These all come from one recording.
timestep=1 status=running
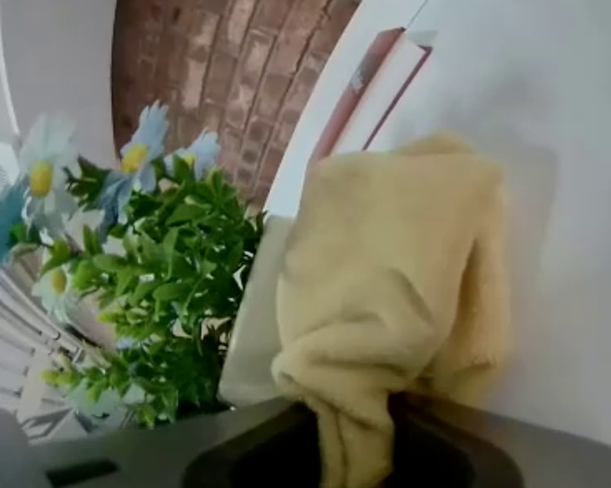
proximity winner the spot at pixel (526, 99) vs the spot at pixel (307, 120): the spot at pixel (526, 99)
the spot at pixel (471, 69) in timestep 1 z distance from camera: 132 mm
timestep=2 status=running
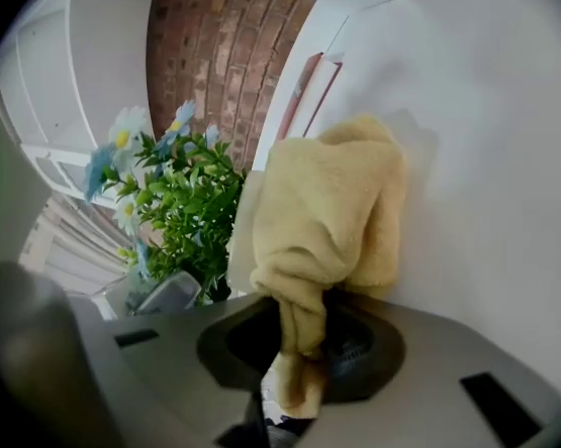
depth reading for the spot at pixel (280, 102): 363 mm
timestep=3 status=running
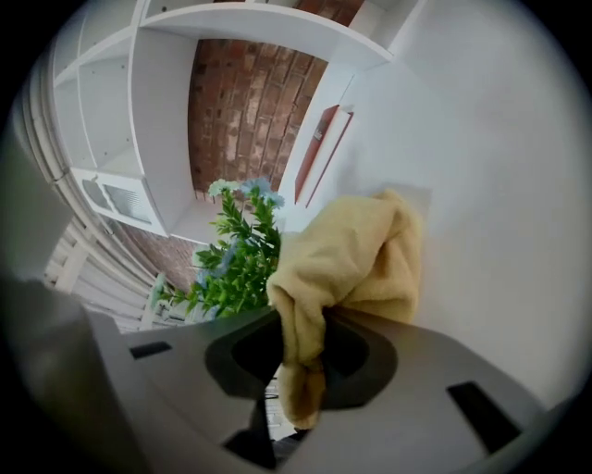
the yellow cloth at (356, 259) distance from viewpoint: 97 mm
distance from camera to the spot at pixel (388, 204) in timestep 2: 85 mm
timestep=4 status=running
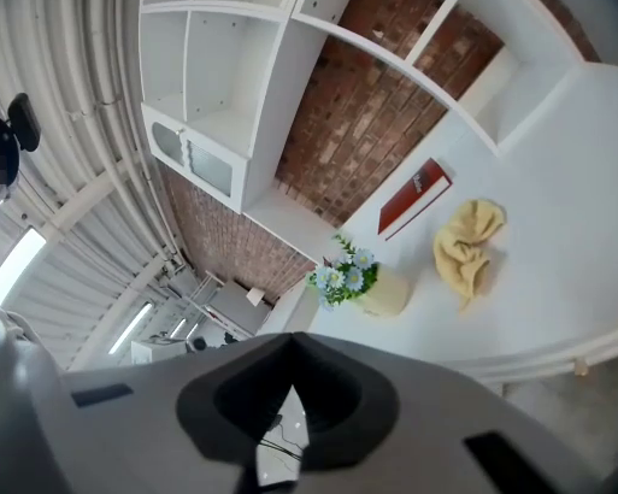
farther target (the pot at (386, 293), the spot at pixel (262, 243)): the spot at pixel (262, 243)
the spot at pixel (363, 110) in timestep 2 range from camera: 108 mm
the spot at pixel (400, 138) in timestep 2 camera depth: 69 mm
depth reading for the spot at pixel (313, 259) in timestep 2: 86 mm
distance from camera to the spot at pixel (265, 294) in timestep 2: 87 mm
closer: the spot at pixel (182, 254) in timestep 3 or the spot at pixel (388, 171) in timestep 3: the spot at pixel (388, 171) in timestep 3
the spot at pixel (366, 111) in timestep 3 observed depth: 178 mm
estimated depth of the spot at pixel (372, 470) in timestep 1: 72 mm
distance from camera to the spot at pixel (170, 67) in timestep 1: 489 mm
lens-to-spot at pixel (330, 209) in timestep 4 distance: 972 mm
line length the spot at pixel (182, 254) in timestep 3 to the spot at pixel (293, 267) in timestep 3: 1731 mm
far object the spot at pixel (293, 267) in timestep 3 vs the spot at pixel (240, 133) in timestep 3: the spot at pixel (240, 133) in timestep 3
